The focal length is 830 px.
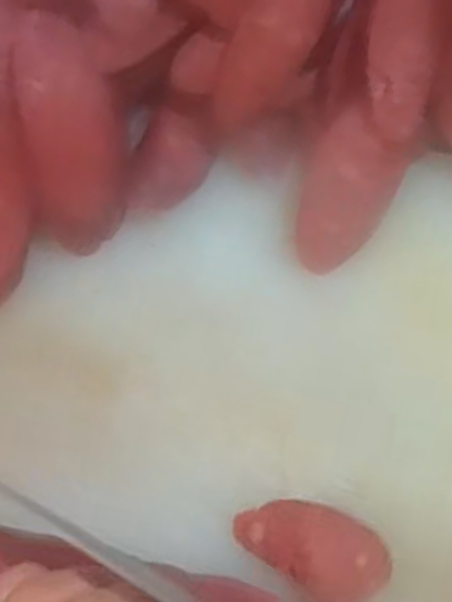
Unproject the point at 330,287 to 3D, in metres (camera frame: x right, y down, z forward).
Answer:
(0.051, -0.006, 0.401)

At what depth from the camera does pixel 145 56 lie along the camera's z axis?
0.416 m

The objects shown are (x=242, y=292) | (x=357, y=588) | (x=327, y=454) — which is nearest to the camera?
(x=357, y=588)

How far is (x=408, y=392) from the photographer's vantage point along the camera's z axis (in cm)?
37.3

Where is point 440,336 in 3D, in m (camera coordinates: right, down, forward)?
(0.100, 0.016, 0.380)

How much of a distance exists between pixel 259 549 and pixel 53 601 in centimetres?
9.9

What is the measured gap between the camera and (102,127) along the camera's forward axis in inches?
15.99

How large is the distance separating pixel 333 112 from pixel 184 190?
8.2 cm

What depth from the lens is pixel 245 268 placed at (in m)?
0.412

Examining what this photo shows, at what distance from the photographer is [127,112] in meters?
0.428

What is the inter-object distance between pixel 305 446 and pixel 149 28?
0.207 m

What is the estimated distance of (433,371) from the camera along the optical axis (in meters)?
0.373

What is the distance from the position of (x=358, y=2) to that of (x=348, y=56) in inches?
0.94

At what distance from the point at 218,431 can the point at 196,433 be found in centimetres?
1.0

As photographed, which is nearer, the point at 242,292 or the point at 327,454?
the point at 327,454

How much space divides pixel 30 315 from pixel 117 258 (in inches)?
1.93

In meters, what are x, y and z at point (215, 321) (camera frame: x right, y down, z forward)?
(-0.004, 0.011, 0.403)

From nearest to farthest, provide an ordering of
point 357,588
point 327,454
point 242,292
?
point 357,588
point 327,454
point 242,292

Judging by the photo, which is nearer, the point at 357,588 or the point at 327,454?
the point at 357,588

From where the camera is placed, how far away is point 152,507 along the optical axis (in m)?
0.364

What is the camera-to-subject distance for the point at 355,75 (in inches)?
15.73

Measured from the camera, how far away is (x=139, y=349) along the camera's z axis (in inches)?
15.74

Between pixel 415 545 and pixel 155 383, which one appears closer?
pixel 415 545
